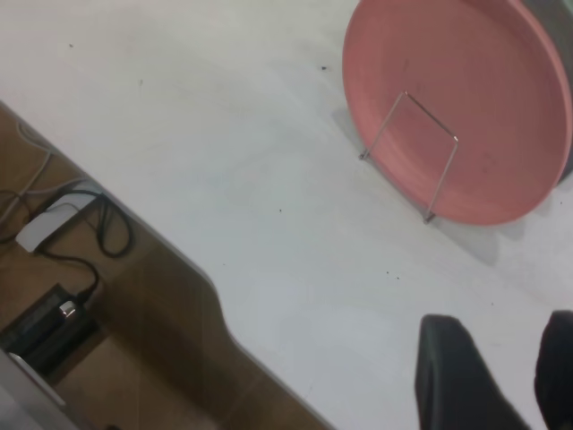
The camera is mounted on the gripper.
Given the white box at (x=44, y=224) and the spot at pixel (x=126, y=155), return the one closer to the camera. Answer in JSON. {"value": "spot at pixel (x=126, y=155)"}
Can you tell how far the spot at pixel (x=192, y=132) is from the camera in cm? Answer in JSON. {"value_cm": 50.1}
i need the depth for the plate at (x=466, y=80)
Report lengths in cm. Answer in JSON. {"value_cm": 39.0}
